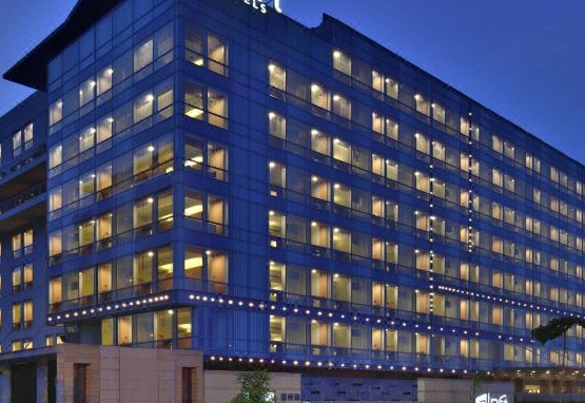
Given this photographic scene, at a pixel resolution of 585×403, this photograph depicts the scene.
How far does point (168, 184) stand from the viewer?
164ft

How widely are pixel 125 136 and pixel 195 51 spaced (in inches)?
313

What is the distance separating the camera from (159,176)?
50716mm

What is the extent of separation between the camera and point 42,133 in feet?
236

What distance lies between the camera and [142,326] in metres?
52.3

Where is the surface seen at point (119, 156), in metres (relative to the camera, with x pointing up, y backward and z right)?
(3.04, -54.88, -11.58)

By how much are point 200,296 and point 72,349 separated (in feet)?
37.7

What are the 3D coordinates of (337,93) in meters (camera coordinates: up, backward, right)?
(8.40, -61.96, 3.52)

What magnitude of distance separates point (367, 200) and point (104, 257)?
20.7 m

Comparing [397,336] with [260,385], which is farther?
[397,336]

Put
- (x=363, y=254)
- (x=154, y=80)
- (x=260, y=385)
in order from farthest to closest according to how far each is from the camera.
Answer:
(x=363, y=254) > (x=154, y=80) > (x=260, y=385)

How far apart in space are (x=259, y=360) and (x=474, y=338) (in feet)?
96.0

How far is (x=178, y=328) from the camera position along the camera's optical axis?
49.8 m

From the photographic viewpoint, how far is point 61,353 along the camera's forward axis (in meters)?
38.1

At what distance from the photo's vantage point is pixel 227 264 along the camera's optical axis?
51.3 meters

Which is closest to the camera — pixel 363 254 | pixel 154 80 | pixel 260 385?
pixel 260 385

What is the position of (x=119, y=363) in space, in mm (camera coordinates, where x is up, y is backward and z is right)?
(-7819, -39974, -8333)

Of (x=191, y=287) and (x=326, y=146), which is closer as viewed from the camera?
(x=191, y=287)

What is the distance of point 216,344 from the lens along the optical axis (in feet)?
163

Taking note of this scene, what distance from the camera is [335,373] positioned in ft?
194

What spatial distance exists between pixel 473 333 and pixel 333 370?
2056 centimetres

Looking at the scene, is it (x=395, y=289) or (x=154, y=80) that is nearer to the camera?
(x=154, y=80)

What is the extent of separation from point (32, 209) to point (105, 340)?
19093 mm
